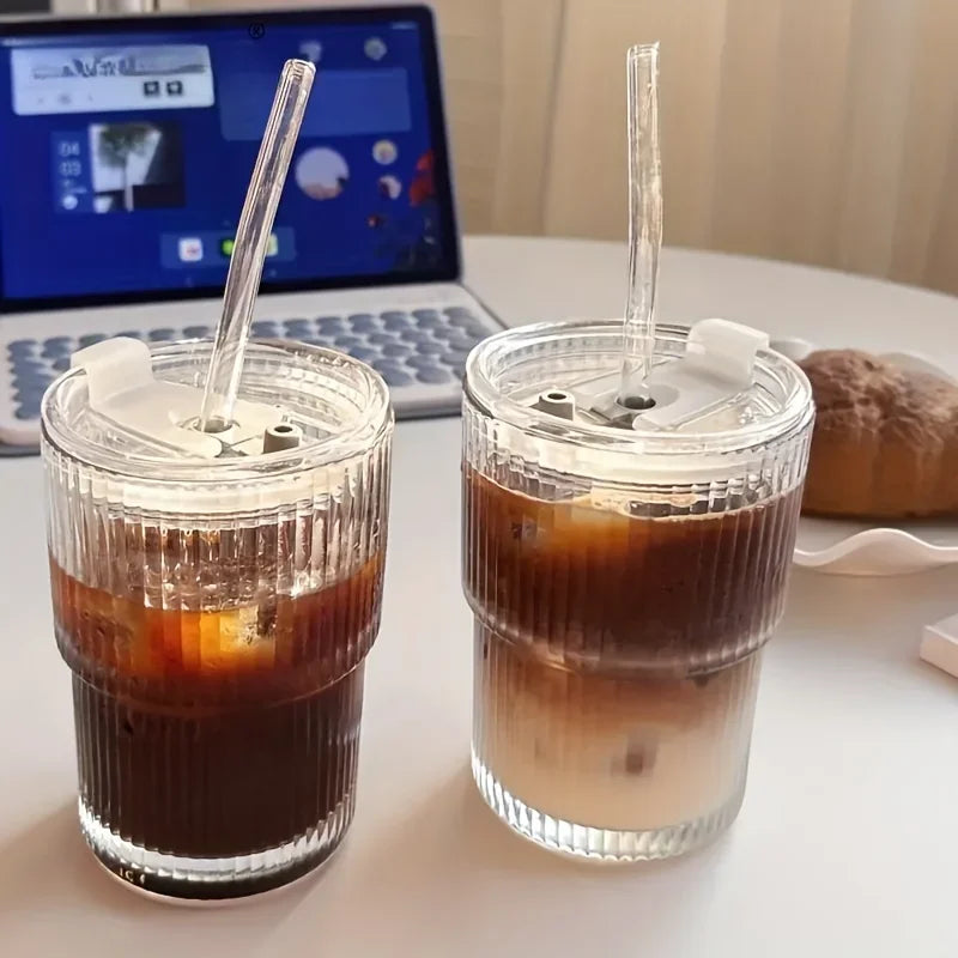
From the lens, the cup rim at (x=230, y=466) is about 19.1 in away.
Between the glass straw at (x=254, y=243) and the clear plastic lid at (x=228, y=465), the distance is 2.6 in.
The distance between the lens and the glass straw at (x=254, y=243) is 20.5 in.
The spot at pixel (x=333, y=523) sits 20.0 in from the camera.
